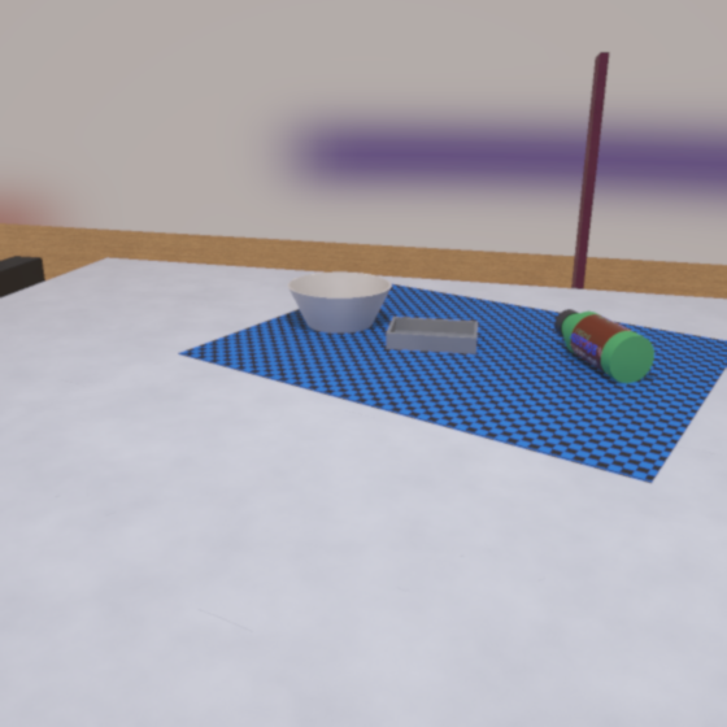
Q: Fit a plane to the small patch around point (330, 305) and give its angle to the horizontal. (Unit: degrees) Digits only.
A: 66
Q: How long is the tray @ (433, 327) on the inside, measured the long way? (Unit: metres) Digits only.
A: 0.086
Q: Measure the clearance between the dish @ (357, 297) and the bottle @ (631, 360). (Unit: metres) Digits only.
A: 0.181
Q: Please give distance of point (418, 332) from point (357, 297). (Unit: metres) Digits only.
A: 0.080
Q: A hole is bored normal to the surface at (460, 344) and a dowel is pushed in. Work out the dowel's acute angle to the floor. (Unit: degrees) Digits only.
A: 2
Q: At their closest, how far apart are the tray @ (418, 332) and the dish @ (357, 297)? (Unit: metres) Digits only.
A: 0.020
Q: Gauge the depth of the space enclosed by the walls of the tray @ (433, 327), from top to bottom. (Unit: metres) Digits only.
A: 0.014
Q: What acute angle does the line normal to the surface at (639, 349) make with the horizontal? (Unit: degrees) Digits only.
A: 0
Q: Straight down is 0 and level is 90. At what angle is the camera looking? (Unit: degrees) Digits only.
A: 70
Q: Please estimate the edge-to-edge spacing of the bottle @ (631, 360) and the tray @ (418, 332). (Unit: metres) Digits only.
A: 0.079
